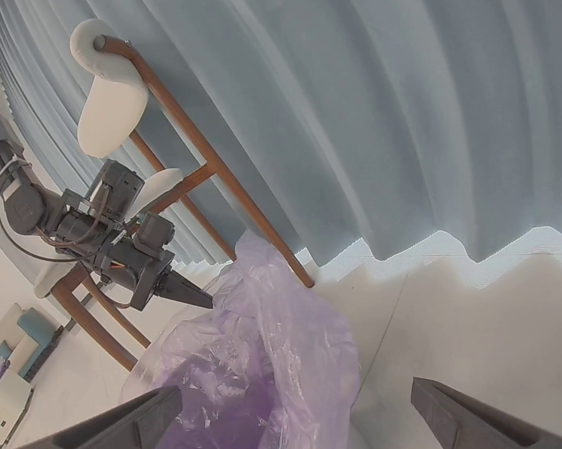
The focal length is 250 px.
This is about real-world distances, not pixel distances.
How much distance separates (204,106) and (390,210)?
44.2cm

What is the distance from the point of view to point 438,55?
249mm

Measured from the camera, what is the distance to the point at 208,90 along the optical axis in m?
0.479

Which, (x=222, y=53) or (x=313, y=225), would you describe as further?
(x=313, y=225)

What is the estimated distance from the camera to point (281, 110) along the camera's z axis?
505 millimetres

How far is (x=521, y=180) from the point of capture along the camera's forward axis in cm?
30.2

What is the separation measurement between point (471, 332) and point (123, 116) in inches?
34.07

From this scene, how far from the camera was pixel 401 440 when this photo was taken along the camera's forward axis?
0.232 m

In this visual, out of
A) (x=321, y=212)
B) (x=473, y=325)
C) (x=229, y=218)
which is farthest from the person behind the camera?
(x=229, y=218)

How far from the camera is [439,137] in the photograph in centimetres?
33.1

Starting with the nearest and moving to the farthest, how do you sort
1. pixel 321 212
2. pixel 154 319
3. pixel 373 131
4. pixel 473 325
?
pixel 473 325 → pixel 373 131 → pixel 321 212 → pixel 154 319

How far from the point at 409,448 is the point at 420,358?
0.135 m

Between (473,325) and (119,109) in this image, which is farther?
(119,109)

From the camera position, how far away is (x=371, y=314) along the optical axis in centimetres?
42.9

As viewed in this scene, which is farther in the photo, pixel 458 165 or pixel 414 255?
pixel 414 255

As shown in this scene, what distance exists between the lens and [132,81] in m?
0.421

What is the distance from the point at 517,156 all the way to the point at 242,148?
1.706 ft

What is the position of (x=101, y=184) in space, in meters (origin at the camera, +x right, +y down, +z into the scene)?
(-0.212, -0.053, 0.265)

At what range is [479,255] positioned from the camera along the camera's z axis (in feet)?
1.178

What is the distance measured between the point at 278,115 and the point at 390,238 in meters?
0.345

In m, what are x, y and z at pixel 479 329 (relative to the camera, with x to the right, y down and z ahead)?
(0.304, 0.150, 0.289)

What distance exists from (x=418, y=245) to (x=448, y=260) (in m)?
0.081

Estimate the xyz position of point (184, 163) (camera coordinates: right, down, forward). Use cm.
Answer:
(-29.7, -19.3, 75.7)
